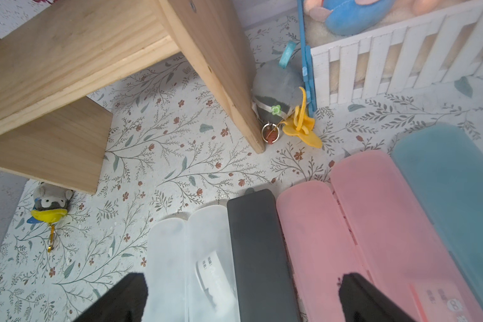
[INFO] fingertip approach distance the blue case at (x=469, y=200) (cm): 12.7
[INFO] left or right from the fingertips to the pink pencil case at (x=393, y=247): right
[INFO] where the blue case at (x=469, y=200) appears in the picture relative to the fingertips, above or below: above
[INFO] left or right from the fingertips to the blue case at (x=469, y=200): right
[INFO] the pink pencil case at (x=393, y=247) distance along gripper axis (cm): 11.4
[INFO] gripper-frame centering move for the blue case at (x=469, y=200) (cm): right: 24.2; down: 4.4
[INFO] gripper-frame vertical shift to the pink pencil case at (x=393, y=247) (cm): down: 9.6
